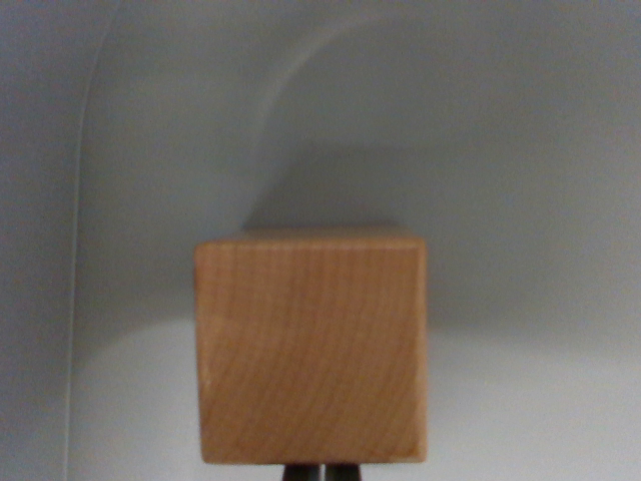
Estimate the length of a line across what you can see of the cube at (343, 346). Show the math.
Physical size ≈ 4.3 cm
Opposite edges: (197, 348), (426, 345)
Size in the image = √((426 − 197)² + (348 − 345)²) = 229 px
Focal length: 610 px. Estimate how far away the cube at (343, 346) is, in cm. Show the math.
Distance = focal length × physical size / size in the image = 610 × 4.3 / 229 = 11.5 cm
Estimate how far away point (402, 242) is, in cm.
11.3
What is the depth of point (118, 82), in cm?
15.6
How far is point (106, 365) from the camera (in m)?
0.163
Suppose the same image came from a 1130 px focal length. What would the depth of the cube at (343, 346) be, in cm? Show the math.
Distance = focal length × physical size / size in the image = 1130 × 4.3 / 229 = 21.2 cm
